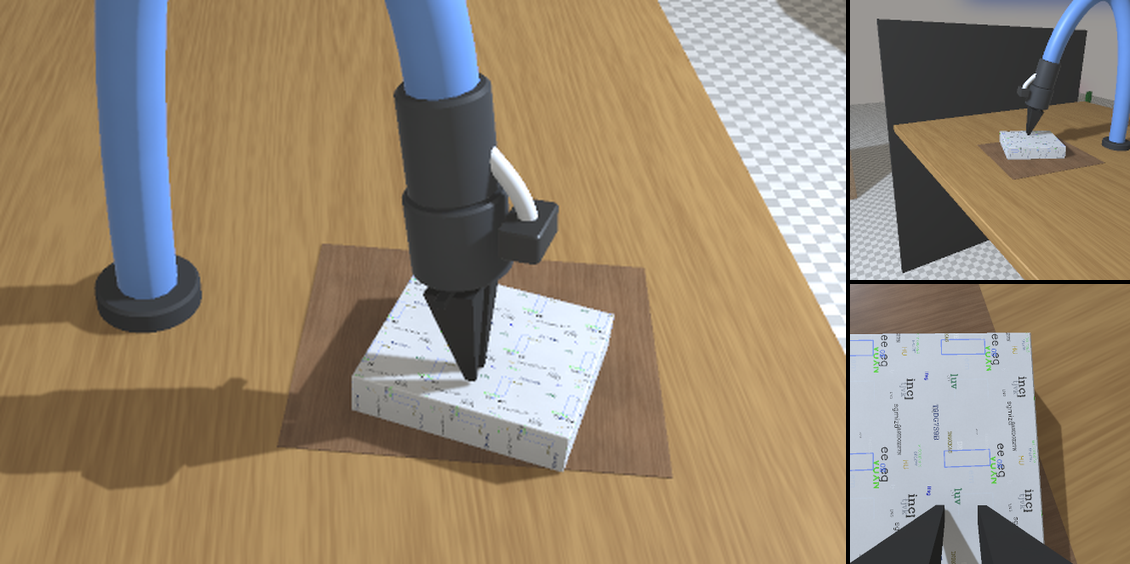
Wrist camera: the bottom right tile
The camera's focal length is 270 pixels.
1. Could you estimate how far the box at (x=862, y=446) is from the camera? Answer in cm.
The depth is 11.9cm.
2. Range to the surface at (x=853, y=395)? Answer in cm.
Roughly 12.1cm.
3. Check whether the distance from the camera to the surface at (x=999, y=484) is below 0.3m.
yes
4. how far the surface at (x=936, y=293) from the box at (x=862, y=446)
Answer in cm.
Looks like 11.1cm.
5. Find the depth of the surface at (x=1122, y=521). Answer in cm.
Its depth is about 17.9cm.
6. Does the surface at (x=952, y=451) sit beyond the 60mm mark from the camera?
yes
